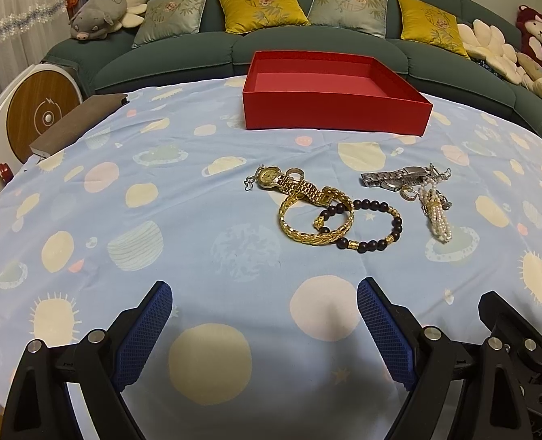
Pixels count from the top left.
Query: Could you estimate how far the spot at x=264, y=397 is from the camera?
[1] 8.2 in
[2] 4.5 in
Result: [2]
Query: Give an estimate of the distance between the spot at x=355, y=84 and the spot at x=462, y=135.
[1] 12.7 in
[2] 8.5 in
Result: [2]
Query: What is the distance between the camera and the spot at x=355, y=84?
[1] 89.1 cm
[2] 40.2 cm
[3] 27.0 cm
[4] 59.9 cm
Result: [2]
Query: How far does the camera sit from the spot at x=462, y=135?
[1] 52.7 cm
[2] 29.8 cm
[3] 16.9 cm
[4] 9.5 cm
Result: [2]
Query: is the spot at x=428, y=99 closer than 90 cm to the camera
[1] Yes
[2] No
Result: [1]
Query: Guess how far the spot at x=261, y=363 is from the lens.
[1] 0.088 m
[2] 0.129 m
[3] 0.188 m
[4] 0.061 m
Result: [2]
